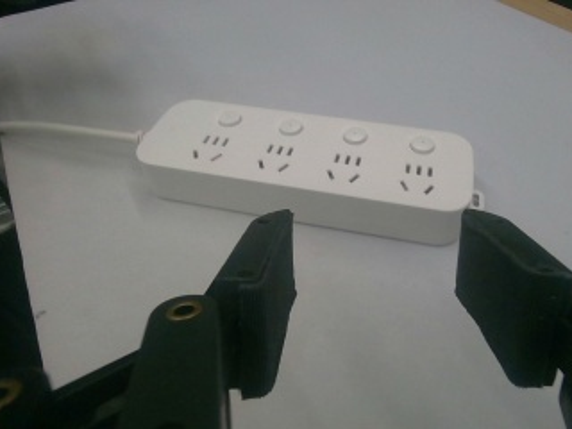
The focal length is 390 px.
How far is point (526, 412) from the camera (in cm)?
17.2
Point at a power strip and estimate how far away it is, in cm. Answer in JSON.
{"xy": [369, 177], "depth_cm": 22.0}
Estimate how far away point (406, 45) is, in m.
0.383
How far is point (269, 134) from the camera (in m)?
0.247
